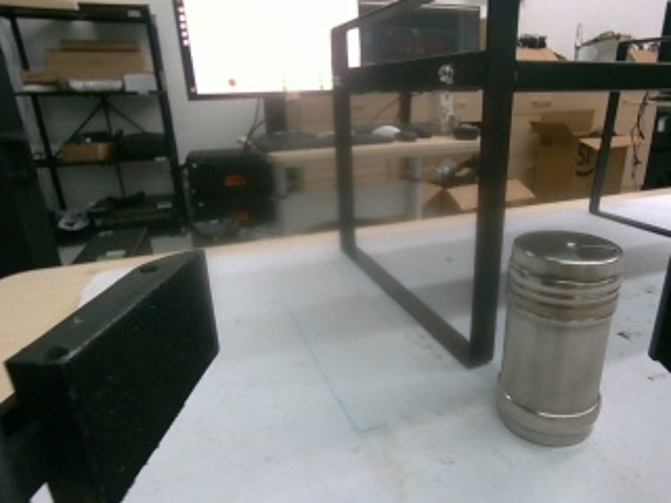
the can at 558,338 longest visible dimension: 3.4 inches
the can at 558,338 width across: 1.5 inches
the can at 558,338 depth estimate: 6.6 inches
